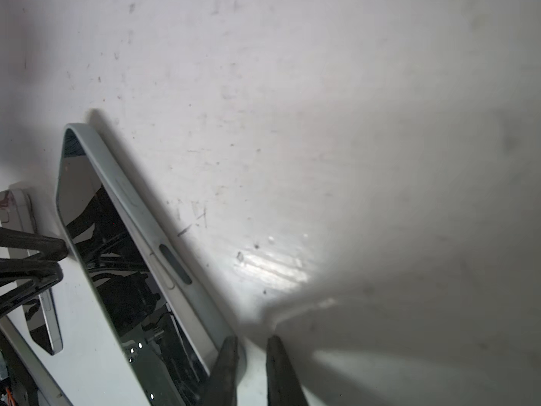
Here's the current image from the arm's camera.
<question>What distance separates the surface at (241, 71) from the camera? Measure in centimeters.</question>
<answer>Depth: 8.2 centimeters.</answer>
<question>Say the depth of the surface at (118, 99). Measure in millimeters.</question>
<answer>Around 118 millimeters.</answer>
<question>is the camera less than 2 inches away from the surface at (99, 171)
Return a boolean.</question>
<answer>False</answer>
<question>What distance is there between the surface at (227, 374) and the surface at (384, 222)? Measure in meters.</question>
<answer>Close to 0.059 meters.</answer>
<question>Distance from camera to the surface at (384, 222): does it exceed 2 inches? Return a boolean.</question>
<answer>True</answer>
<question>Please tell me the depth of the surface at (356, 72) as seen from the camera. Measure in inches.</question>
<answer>Somewhere near 2.6 inches.</answer>
